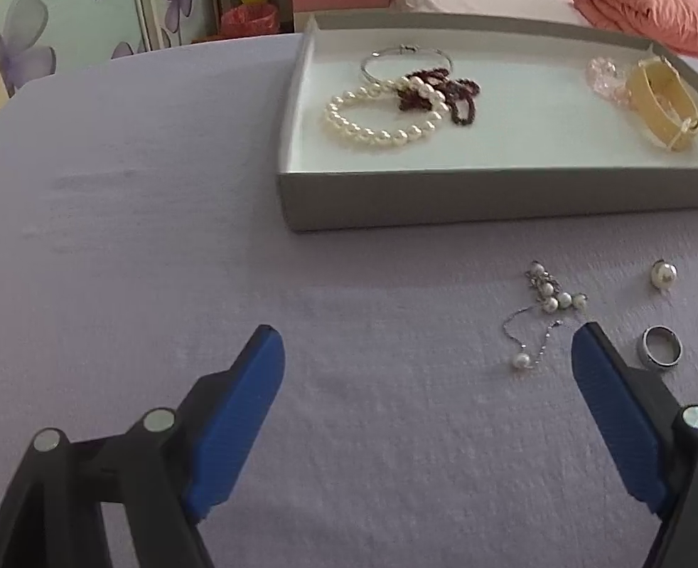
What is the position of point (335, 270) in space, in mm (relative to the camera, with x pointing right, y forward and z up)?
(-6, 193, 6)

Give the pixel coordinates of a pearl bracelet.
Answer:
(375,122)

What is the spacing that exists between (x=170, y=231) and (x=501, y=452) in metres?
0.18

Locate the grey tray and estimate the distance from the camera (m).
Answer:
(532, 196), 0.189 m

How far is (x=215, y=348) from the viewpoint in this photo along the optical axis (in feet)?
0.57

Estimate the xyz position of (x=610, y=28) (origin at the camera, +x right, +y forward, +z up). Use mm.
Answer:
(835, 1053, 824)

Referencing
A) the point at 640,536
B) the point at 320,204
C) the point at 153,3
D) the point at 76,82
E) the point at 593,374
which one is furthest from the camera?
the point at 153,3

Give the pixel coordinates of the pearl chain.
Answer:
(550, 304)

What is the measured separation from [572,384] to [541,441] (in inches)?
1.11

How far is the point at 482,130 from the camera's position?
25.0 cm

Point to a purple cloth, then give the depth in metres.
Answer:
(112,218), 0.222 metres

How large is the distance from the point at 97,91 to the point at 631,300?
0.43 m

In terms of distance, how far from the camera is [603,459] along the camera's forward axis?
0.13 m

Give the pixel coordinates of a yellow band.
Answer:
[667, 104]

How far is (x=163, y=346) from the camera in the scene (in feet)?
0.57

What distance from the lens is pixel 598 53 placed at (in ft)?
1.00

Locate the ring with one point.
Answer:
[661,347]

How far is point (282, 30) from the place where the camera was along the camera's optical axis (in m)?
1.84

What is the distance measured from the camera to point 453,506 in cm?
13.1

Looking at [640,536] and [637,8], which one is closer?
[640,536]

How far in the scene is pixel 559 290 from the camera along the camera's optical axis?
0.18 meters

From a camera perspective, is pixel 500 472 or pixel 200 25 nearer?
pixel 500 472

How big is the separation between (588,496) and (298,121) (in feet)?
0.79
